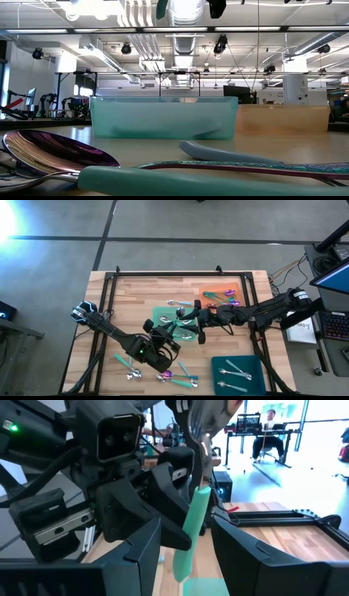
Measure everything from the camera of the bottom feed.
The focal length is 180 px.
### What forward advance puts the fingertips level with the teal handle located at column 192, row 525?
0.7 in

